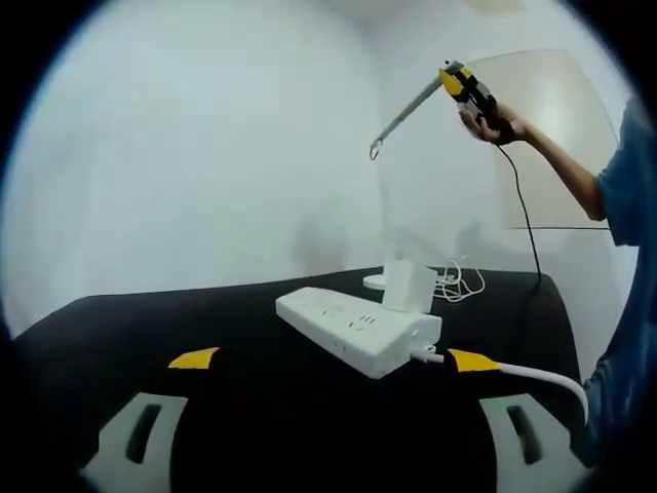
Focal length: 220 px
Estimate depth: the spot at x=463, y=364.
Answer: 0.074 metres
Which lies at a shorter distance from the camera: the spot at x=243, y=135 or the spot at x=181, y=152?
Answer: The spot at x=181, y=152
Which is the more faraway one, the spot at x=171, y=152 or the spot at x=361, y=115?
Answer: The spot at x=361, y=115
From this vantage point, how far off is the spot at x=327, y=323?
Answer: 0.208 metres
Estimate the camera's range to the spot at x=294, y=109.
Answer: 0.655 metres
